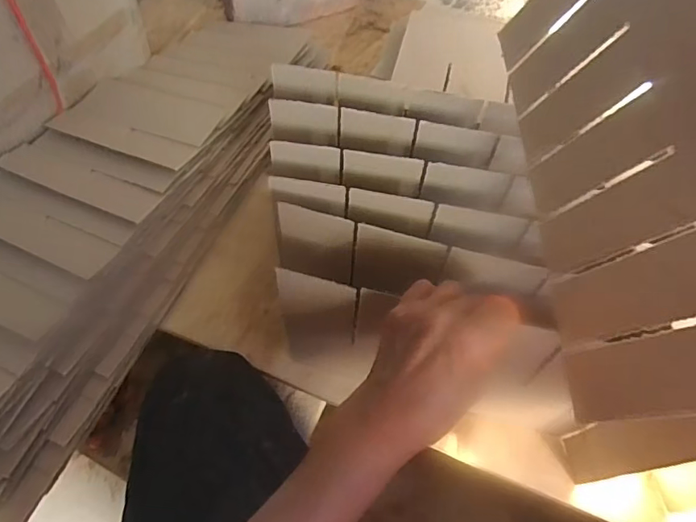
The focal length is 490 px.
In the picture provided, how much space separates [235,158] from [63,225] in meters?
0.231

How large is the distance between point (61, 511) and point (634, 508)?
2.679 feet

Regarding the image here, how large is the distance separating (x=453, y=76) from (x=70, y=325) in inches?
21.27

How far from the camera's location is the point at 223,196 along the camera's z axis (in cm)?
63.7

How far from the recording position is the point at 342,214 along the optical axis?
44.8 cm

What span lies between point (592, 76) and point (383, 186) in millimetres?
187

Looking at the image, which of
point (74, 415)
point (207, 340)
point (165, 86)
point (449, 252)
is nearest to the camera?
point (449, 252)

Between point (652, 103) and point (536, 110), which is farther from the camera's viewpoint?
point (536, 110)

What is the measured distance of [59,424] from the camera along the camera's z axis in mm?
480

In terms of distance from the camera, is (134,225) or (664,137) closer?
(664,137)

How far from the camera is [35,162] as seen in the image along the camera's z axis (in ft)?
1.803

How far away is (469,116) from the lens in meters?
0.509

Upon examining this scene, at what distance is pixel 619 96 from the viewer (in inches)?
13.61

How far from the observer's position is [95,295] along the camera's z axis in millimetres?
493

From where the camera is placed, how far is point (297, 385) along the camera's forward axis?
21.05 inches

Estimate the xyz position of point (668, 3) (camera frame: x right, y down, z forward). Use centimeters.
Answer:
(19.8, -16.0, 31.9)

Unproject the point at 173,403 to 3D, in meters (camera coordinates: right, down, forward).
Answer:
(-0.164, 0.132, 0.449)

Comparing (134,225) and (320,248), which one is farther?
(134,225)

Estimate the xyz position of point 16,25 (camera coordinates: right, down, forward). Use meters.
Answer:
(-0.355, -0.252, 0.495)

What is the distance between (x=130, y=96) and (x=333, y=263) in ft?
1.337

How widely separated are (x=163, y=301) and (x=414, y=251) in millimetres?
320

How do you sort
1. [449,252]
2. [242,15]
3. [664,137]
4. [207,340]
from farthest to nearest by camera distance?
[242,15], [207,340], [449,252], [664,137]

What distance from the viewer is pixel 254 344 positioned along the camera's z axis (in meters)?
0.569
